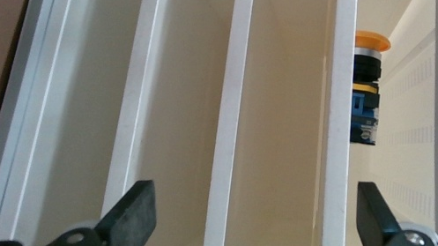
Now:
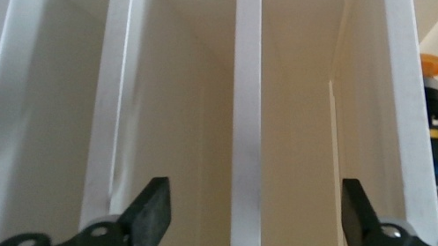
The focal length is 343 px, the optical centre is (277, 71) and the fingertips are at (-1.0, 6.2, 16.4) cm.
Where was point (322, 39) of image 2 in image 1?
[313, 16]
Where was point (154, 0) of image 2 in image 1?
out of view
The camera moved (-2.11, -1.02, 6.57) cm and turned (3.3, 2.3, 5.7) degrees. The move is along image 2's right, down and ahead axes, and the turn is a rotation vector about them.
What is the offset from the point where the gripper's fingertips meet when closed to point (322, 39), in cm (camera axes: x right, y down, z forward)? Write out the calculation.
In image 1: (313, 16)
Lens distortion: small
Without the rotation = (313, 16) rotated by (-3.3, -2.3, -5.7) degrees = (294, 34)
Shift in x = 294 - 322 = -28 px
Pixels from centre = 294 - 277 = 17 px
Depth = (focal length * move right - pixels from centre * move ahead) / shift = (343 * (-2.11) - 17 * 6.57) / (-28) = (-723.73 - 111.69) / (-28) = -835.42 / (-28) = 29.8 cm
Right of the camera = (x - centre x) * depth / focal length = (322 - 277) * 29.8 / 343 = 3.9 cm
Down from the camera = (y - centre y) * depth / focal length = (39 - 71) * 29.8 / 343 = -2.8 cm
Offset = (right, down, depth) - fingertips = (3.9, -2.8, 29.8) - (-1.0, 6.2, 16.4) = (4.9, -9.0, 13.4) cm
Would closing now pinch that exact spot? no
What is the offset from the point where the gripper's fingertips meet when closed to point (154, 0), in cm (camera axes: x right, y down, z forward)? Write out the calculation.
In image 1: out of view, so can't triangulate
Depth by eye ~ 19.7 cm
Right of the camera = (x - centre x) * depth / focal length = (154 - 277) * 19.7 / 343 = -7.1 cm
Down from the camera = (y - centre y) * depth / focal length = (0 - 71) * 19.7 / 343 = -4.1 cm
Offset = (right, down, depth) - fingertips = (-7.1, -4.1, 19.7) - (-1.0, 6.2, 16.4) = (-6.1, -10.3, 3.3) cm
Would closing now pinch that exact spot? no
